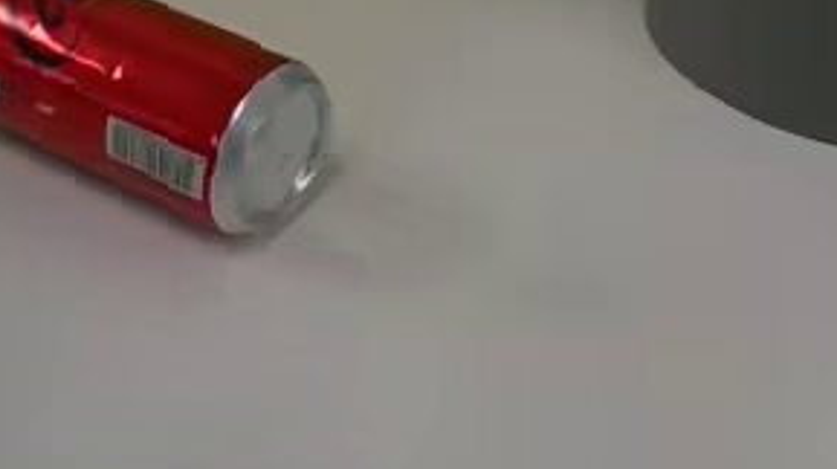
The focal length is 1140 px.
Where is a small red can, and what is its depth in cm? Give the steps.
Pixel: (181, 114)
Endpoints: (91, 172), (165, 6)
Size in the image = sqrt((165 - 91)^2 + (172 - 6)^2) = 182 px
Actual size ≈ 5.1 cm
Depth = focal length * actual size / size in the image = 1140 * 5.1 / 182 = 31.9 cm
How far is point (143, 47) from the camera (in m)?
0.31
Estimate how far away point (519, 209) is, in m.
0.36
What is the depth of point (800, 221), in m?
0.39
